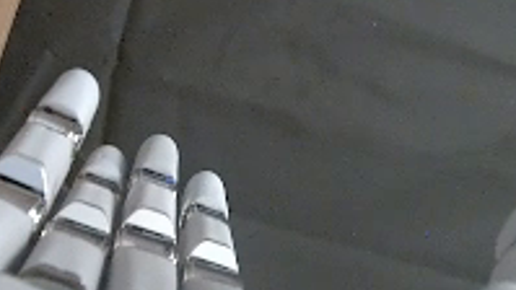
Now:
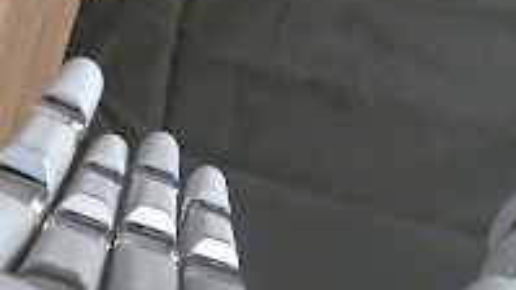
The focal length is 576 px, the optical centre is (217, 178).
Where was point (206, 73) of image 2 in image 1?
[148, 94]
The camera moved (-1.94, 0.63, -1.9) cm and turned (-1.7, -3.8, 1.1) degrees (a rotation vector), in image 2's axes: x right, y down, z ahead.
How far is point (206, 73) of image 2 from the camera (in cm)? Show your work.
Match in image 1: (148, 94)
Lens distortion: small, but non-square pixels can throw off triangulation
Depth by eye ~ 55.0 cm
